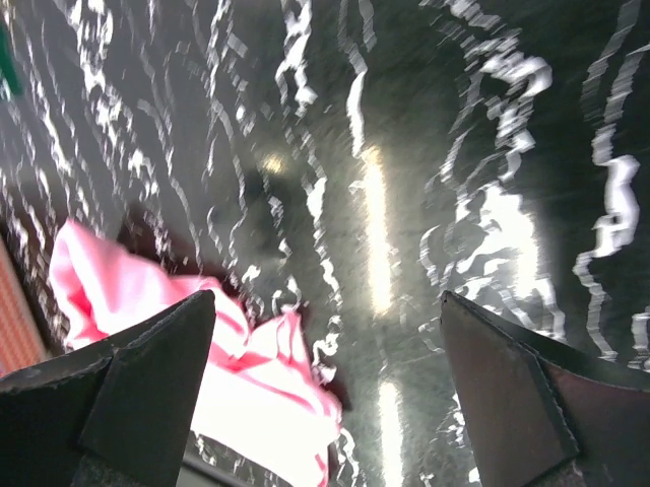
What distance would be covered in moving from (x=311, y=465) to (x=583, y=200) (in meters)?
0.334

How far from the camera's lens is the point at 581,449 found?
0.066 meters

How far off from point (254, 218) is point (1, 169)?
40.5cm

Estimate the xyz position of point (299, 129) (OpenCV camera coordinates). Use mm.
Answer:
(-21, -81, 272)

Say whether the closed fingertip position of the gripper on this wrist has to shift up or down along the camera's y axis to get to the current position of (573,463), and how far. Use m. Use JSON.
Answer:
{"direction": "down", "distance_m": 0.018}

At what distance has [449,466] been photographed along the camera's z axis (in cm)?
31.5

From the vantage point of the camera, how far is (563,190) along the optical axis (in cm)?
20.9

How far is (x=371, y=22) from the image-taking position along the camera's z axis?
22.5cm

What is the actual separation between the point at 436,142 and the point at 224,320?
0.792 ft

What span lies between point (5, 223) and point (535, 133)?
0.657 metres

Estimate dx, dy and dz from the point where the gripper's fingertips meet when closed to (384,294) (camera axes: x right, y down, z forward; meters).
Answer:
(0.042, 0.014, 0.138)

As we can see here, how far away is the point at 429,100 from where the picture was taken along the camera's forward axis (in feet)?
0.738

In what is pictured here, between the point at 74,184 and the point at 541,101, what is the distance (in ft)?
1.473

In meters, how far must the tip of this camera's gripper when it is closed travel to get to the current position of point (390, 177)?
0.128

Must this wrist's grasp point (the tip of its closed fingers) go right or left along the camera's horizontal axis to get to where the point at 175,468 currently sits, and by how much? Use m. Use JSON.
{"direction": "left", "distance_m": 0.043}

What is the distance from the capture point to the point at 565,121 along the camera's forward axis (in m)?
0.197

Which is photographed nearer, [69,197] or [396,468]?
[396,468]

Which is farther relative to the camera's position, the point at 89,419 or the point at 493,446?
the point at 493,446

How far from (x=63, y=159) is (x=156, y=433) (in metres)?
0.428

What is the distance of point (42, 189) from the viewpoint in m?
0.468

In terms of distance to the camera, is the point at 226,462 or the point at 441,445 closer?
the point at 441,445

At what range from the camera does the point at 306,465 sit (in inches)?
15.28

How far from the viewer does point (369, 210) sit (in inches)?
10.57

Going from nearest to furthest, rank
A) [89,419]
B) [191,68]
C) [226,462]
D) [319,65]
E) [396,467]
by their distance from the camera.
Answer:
[89,419], [319,65], [191,68], [396,467], [226,462]

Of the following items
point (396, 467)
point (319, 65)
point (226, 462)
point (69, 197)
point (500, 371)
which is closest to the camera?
point (500, 371)

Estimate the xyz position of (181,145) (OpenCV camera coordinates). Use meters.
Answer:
(-0.123, -0.086, 0.331)

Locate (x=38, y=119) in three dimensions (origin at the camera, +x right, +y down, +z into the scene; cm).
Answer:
(-31.0, -13.7, 41.9)
